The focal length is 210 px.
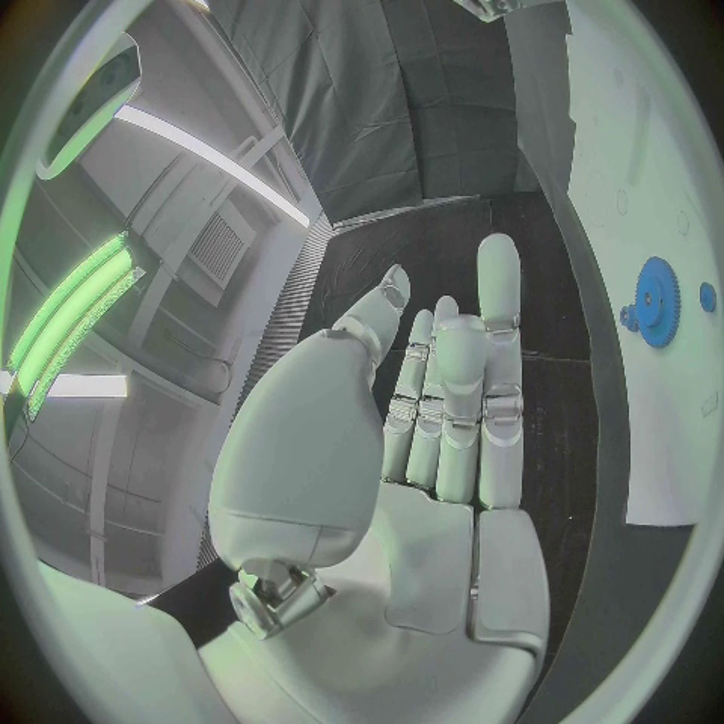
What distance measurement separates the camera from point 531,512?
0.454 m

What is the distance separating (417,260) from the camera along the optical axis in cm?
94.4

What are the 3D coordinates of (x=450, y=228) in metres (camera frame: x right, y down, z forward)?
(0.426, -0.539, 0.902)

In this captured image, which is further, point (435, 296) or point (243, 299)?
point (243, 299)

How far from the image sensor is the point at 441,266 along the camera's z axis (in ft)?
2.840

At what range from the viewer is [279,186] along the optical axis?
6.952ft

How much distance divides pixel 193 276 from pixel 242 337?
69.9cm

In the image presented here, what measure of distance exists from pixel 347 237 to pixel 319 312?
0.483m

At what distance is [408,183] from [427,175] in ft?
0.377

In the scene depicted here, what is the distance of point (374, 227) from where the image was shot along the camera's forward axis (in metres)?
1.194

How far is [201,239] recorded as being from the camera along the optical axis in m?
1.463

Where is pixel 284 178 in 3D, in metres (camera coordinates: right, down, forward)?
(-1.054, -1.916, 2.161)

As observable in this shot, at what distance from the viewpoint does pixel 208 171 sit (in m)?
1.263

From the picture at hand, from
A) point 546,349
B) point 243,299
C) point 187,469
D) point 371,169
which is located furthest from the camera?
point 243,299

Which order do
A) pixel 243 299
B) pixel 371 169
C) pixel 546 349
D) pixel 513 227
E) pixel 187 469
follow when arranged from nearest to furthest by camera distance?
pixel 546 349, pixel 513 227, pixel 371 169, pixel 187 469, pixel 243 299

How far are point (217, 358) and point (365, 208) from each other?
1.634 metres

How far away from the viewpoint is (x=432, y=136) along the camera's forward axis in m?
0.723

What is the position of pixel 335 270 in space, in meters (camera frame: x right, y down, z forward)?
(-0.188, -0.464, 1.243)

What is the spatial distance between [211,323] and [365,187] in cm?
171.5

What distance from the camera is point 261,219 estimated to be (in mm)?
2058

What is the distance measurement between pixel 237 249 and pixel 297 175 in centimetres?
117.2

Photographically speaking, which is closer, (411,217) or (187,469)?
(411,217)
